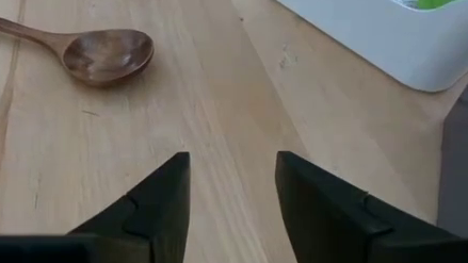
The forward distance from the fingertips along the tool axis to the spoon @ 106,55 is 15.0 cm.
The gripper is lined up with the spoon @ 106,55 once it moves 7.8 cm left and 0.3 cm up.
